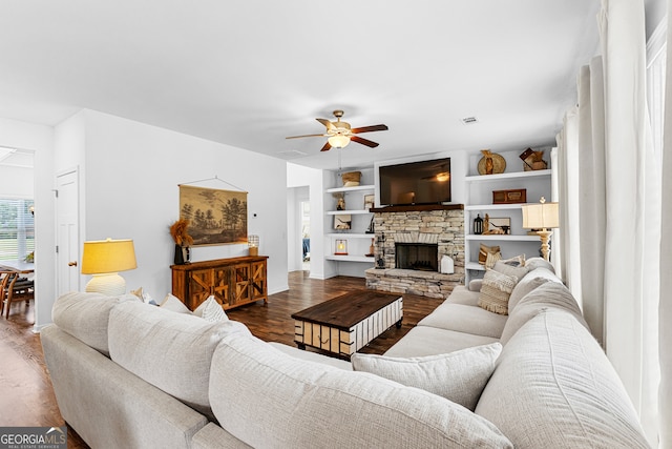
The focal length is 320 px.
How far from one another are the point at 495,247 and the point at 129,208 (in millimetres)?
5787

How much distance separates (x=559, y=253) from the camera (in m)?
3.59

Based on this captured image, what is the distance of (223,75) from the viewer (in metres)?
2.75

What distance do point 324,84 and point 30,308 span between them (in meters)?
5.85

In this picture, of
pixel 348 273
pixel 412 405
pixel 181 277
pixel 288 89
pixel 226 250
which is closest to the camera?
pixel 412 405

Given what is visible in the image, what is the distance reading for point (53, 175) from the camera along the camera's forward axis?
4160 millimetres

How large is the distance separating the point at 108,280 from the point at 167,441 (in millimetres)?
2117

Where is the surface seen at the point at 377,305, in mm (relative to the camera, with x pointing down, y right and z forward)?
(849, 435, 3404)

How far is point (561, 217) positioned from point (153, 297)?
15.4 ft

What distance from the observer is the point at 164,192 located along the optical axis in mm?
4262

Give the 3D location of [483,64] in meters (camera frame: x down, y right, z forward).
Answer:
(-1.30, 1.20, 2.63)

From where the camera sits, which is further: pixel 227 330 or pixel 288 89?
pixel 288 89

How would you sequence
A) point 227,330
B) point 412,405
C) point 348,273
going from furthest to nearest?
point 348,273 → point 227,330 → point 412,405

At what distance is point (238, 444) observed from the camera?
37.5 inches

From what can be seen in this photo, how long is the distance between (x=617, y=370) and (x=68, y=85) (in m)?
4.36

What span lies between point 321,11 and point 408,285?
4765mm

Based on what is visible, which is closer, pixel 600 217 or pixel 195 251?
pixel 600 217

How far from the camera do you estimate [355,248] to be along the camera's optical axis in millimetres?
7668

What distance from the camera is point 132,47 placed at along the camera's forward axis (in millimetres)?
2326

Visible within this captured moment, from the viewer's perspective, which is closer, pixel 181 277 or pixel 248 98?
pixel 248 98

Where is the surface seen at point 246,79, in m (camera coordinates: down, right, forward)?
(-1.27, -0.78, 2.83)

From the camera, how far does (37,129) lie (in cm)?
402

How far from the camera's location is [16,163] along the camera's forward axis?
6.21 metres
